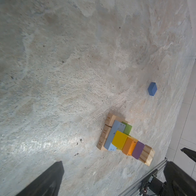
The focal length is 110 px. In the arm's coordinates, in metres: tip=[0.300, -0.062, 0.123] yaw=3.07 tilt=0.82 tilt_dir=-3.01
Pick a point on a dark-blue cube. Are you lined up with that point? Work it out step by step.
Dark-blue cube: at (152, 89)
Going straight down, the gripper lands at: (58, 122)
Error right in the image ≈ 0.282 m
Error up in the image ≈ 0.012 m
Image right, in the arm's axes = (cos(yaw), sin(yaw)) = (cos(3.07), sin(3.07)) = (-0.997, 0.072)
Image up, in the arm's axes = (-sin(yaw), cos(yaw)) = (-0.072, -0.997)
Move = error right × image right + error up × image up = 0.282 × (-0.997, 0.072) + 0.012 × (-0.072, -0.997) = (-0.282, 0.008) m
Goal = tip + move = (0.300, -0.062) + (-0.282, 0.008) = (0.018, -0.054) m
Distance to move = √((-0.282)² + 0.008²) = 0.282 m
Lined up (within 0.02 m)? 0.282 ≥ 0.02, so no
